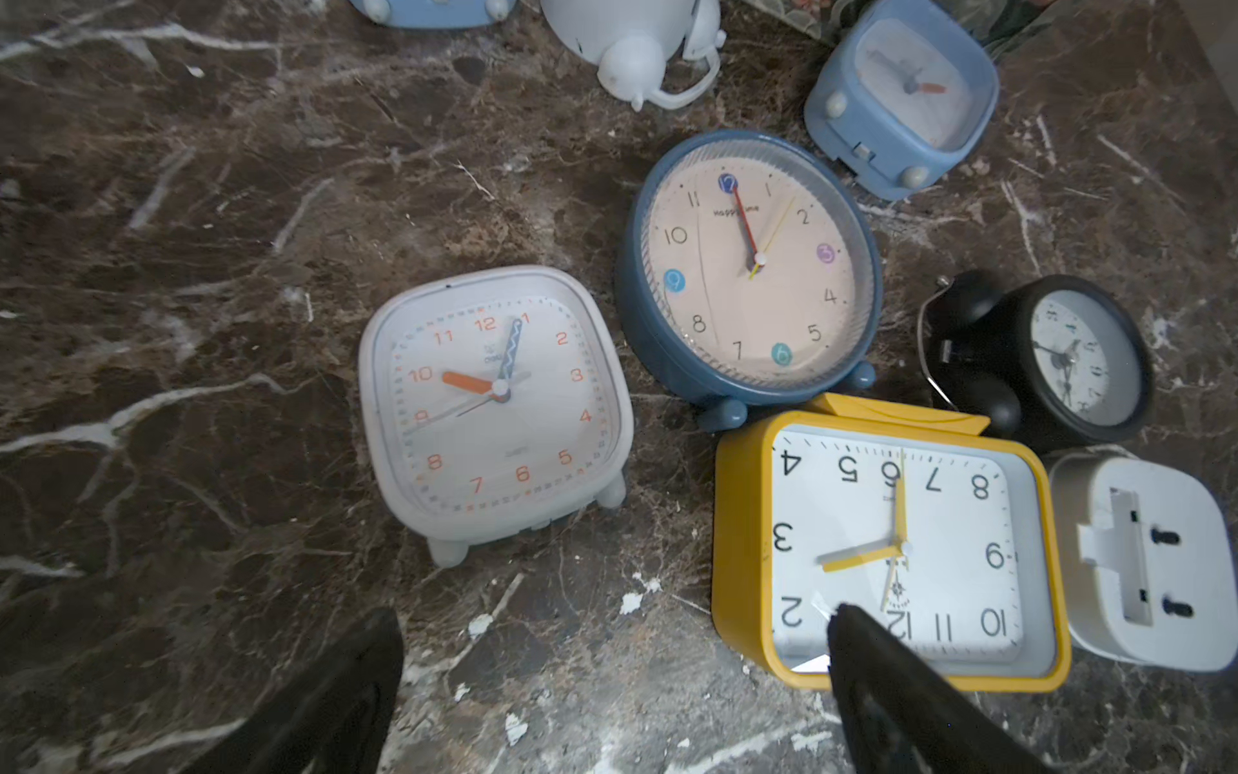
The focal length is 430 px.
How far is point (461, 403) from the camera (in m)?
0.158
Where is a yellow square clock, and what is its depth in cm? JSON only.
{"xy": [874, 509], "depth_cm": 19.0}
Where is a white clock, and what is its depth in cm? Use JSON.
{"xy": [496, 404], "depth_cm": 16.2}
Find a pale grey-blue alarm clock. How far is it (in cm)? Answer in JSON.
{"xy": [750, 264], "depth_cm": 20.1}
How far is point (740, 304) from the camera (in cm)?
19.6
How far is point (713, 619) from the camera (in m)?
0.191
